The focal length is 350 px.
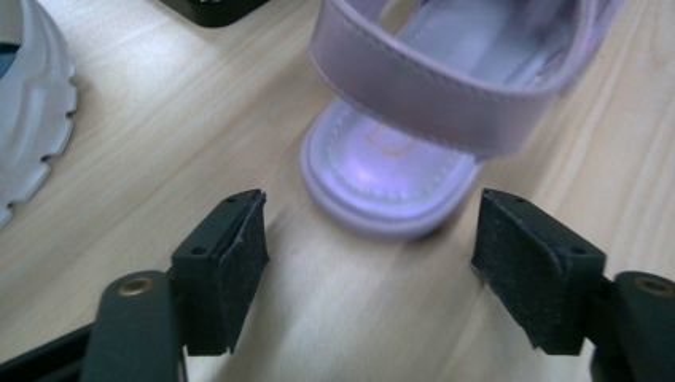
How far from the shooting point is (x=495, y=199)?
0.274 feet

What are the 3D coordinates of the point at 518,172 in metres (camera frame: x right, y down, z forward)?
(0.065, -0.007, 0.125)

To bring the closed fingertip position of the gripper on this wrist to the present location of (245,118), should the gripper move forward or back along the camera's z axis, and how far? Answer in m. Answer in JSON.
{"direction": "forward", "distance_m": 0.022}

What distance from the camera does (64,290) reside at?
0.10m

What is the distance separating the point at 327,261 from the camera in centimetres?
10.8

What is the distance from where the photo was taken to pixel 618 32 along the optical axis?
16.6cm

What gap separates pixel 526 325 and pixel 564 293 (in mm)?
14

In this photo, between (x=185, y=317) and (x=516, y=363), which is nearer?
(x=185, y=317)

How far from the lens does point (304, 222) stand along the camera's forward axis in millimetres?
114

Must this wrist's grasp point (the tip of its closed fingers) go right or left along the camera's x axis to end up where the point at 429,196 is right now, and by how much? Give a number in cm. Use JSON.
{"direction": "right", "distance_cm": 2.1}

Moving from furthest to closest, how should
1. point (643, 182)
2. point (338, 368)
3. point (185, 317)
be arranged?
point (643, 182), point (338, 368), point (185, 317)

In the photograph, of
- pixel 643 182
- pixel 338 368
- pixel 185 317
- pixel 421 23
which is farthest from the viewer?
pixel 421 23

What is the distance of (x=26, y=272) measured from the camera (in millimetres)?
104

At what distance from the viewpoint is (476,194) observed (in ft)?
0.39

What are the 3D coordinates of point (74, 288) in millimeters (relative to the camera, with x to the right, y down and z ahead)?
(-78, 29, 102)

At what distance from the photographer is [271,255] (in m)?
0.11

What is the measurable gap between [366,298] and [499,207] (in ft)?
0.15

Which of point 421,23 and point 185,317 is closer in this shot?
point 185,317

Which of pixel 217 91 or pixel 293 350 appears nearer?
pixel 293 350

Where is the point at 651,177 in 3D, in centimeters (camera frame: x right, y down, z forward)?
(11.4, -0.5, 12.5)

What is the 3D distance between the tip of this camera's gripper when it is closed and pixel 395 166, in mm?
20

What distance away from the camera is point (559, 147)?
0.13 metres

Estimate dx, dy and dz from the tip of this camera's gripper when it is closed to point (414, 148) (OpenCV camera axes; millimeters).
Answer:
(18, -23, 11)

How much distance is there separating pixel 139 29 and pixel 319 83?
0.09 metres

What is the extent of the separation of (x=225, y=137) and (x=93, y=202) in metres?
0.05

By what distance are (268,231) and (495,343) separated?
7.5cm

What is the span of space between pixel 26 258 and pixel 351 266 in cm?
10.0
